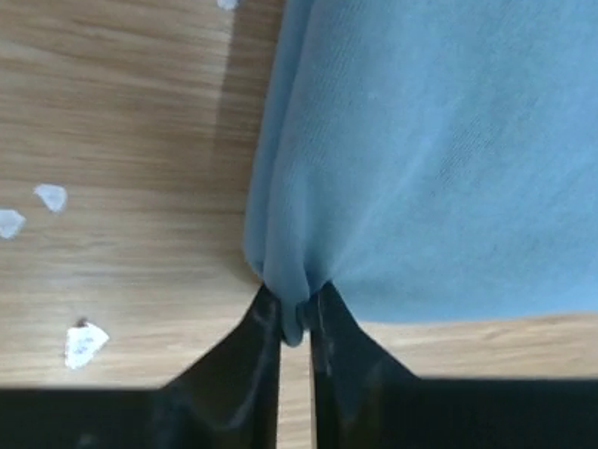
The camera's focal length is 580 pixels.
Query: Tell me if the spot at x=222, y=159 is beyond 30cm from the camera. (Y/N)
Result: N.
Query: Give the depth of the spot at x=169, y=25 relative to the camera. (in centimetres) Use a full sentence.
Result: The spot at x=169, y=25 sits 10.2cm from the camera.
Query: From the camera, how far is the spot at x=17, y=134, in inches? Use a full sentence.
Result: The camera sees the spot at x=17, y=134 at a depth of 4.1in.
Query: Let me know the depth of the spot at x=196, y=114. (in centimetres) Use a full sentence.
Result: The range from the camera to the spot at x=196, y=114 is 11.4cm.
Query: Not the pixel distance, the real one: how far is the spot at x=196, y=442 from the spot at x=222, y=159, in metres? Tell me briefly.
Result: Straight-line distance, the spot at x=196, y=442 to the spot at x=222, y=159: 0.089m.
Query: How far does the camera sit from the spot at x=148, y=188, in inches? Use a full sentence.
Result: In this image, the depth of the spot at x=148, y=188 is roughly 4.8in.
